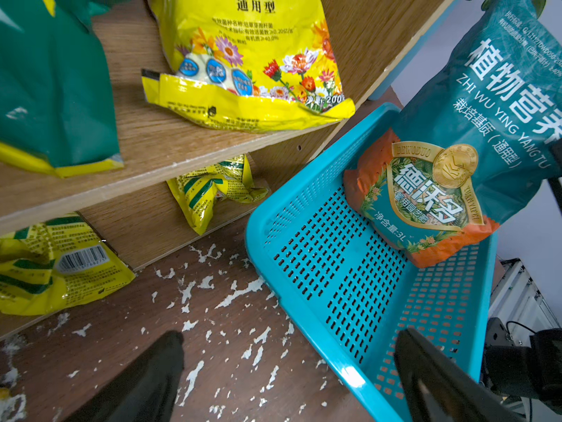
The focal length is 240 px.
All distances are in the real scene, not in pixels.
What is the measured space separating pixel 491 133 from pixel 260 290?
0.29 metres

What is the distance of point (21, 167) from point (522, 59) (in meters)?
0.36

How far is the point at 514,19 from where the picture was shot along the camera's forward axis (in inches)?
8.16

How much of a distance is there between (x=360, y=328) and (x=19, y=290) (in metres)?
0.33

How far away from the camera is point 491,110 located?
0.752ft

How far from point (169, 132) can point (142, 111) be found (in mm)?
15

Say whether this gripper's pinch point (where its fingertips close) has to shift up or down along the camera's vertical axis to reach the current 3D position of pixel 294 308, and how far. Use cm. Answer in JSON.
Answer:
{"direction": "down", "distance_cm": 2.0}

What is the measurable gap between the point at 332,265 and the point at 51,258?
287 mm

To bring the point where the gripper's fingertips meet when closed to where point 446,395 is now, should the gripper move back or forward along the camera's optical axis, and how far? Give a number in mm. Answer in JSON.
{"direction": "back", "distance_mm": 30}

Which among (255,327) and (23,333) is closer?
(23,333)

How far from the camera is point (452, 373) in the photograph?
68 millimetres

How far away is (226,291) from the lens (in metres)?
0.26

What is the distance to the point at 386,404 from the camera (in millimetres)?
182

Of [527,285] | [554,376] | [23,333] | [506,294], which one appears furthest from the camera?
[527,285]

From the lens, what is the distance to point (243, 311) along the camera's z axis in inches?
10.28

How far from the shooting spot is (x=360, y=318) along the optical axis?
0.32 m

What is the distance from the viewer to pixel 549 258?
53.4cm

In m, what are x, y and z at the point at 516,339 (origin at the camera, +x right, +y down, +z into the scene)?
(0.447, 0.229, 0.441)

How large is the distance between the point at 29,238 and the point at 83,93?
128 mm

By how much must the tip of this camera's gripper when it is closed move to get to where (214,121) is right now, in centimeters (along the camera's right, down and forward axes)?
(-3.4, -8.9, 1.8)

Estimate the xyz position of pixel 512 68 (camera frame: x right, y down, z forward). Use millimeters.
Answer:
(215, -124, 214)

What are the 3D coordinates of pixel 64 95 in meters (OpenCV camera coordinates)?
(-0.078, -0.039, 0.085)

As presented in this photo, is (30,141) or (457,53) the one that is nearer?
(30,141)

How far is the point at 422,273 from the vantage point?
1.228 ft

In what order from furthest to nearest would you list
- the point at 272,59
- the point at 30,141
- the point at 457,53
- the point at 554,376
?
the point at 554,376 → the point at 457,53 → the point at 272,59 → the point at 30,141

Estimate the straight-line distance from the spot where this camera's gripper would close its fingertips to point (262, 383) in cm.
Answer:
18.9

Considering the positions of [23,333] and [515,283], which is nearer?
[23,333]
